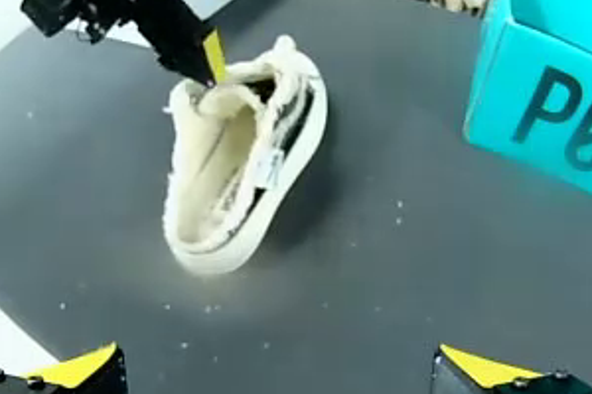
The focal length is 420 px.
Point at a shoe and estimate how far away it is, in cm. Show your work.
Pixel: (251, 131)
Edges: (175, 151), (311, 159)
Size in the image = sqrt((311 - 175)^2 + (159 - 151)^2) = 136 px
Real size: about 11.7 cm
Depth = focal length * real size / size in the image = 420 * 11.7 / 136 = 36.1 cm
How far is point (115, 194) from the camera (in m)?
0.398
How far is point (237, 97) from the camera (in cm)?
34.6
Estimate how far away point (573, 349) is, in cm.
28.7
